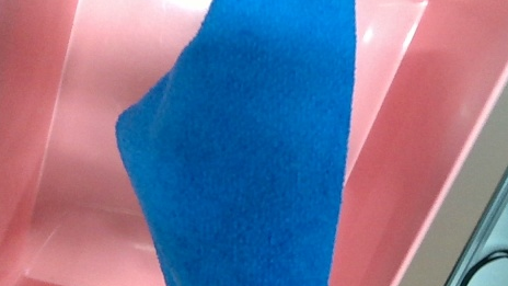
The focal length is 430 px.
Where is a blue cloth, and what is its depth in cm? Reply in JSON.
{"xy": [233, 147], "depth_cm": 11.6}
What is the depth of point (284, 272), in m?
0.120
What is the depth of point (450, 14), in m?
0.270
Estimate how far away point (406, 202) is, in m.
0.272
